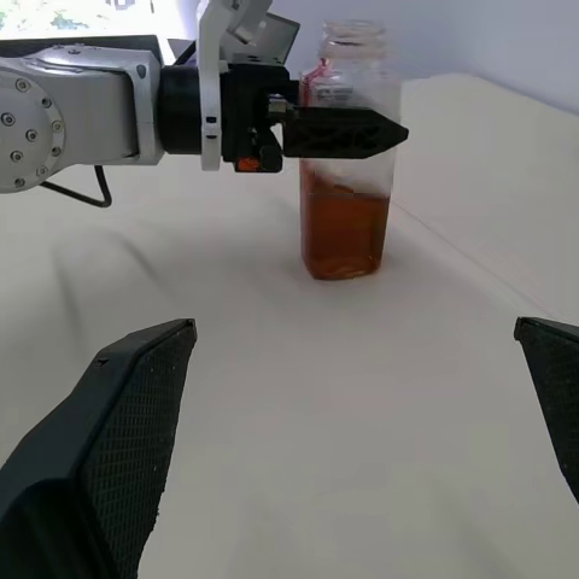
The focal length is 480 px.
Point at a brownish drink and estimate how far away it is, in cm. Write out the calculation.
Location: (343, 220)
Opposite edges: (302, 220), (386, 220)
Size in the image = 386 - 302 = 84 px
Actual size: about 5.8 cm
Depth = focal length * actual size / size in the image = 480 * 5.8 / 84 = 33.1 cm
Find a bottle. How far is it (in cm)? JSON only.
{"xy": [345, 192], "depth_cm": 30.1}
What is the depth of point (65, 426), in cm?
6.2
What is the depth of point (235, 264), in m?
0.37
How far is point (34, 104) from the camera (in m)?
0.23
